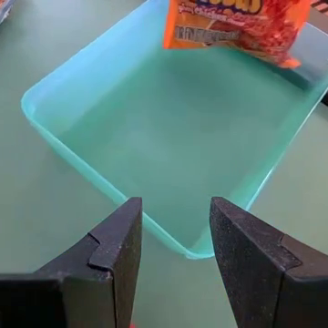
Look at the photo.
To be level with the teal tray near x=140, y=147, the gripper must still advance 0.181 m.
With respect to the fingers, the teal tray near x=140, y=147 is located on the left.
